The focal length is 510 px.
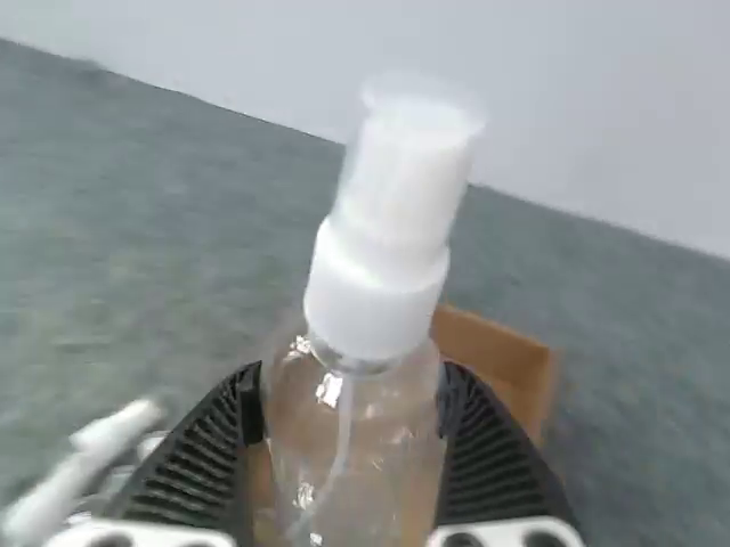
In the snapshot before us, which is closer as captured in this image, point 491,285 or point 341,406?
point 341,406

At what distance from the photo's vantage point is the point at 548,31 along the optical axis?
43.5 cm

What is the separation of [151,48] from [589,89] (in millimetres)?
451

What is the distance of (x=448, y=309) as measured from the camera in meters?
0.36

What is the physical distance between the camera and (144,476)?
86mm

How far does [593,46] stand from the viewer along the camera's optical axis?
0.43m

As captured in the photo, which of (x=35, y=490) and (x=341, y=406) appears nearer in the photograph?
(x=341, y=406)

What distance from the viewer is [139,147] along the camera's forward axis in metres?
0.46

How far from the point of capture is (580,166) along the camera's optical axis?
0.51 meters

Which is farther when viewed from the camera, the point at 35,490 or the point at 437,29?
the point at 437,29

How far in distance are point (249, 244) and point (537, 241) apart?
25.4cm

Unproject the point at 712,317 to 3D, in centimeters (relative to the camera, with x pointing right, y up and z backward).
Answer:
(27.0, -3.5, -41.5)

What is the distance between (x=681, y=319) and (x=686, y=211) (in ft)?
0.51

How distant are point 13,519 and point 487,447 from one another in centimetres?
28.1

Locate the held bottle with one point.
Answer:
[353,438]

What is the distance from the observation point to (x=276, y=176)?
0.45m

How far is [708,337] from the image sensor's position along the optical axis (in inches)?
15.80

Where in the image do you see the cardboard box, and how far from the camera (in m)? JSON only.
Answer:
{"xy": [502, 358], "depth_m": 0.368}

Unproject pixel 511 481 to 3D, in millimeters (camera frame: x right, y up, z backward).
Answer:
(23, -35, -86)
